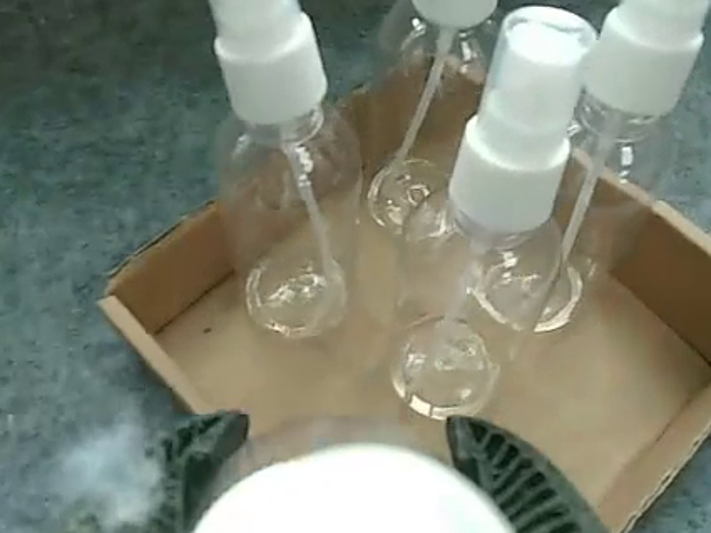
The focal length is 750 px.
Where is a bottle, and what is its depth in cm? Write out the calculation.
Position in the image: (290, 164)
Endpoints: (223, 126), (338, 113)
Size in the image = √((338 - 223)² + (126 - 113)²) = 116 px
Actual size ≈ 3.0 cm
Distance from the camera = focal length × actual size / size in the image = 750 × 3.0 / 116 = 19.4 cm
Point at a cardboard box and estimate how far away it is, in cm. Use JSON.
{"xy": [621, 393], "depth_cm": 25.8}
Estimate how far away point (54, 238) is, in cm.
28.4
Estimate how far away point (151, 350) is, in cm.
22.0
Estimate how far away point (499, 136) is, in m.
0.148
